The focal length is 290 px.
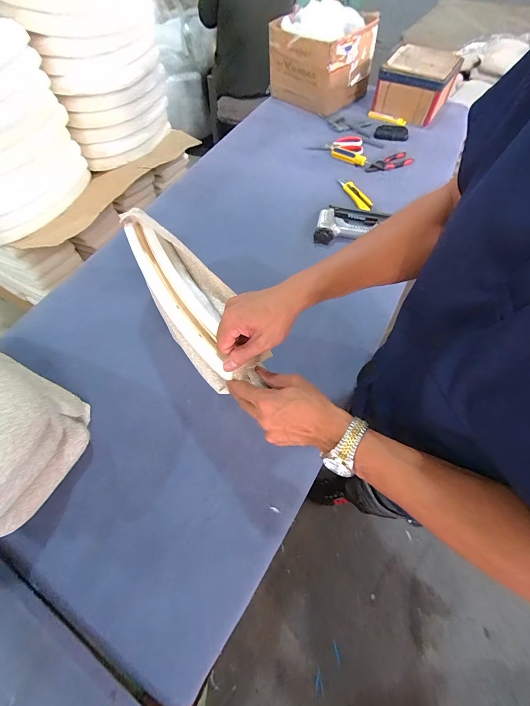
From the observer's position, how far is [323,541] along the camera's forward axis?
3.632 feet

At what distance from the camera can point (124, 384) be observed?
59.4cm

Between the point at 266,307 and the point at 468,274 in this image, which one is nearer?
the point at 468,274

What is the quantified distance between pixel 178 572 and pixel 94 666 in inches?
5.25

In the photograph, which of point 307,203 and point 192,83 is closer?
point 307,203

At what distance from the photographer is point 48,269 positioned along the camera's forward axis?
3.523 feet

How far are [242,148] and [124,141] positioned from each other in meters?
0.519

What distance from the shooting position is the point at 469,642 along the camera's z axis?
962 mm

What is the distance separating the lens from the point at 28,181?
935mm

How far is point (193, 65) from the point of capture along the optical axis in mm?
2000

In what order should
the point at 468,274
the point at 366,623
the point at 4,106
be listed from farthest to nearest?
the point at 366,623, the point at 4,106, the point at 468,274

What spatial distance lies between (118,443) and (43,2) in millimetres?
1240

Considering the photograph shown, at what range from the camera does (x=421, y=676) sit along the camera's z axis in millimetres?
917

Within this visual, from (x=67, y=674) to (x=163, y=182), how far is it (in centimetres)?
162.1

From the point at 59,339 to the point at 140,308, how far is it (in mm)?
189

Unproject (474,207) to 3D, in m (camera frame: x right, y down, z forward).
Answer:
(0.173, -0.121, 0.240)

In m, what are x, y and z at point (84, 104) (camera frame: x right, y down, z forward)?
(-0.618, -0.847, 0.991)

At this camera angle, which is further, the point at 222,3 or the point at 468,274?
the point at 222,3

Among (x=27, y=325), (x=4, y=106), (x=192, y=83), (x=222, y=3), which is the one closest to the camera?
(x=27, y=325)

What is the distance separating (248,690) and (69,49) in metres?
2.044

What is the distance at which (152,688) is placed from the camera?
1.250 feet

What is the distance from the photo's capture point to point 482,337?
21.8 centimetres

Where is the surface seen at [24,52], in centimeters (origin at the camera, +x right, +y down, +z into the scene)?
(-69.4, -86.8, 83.8)
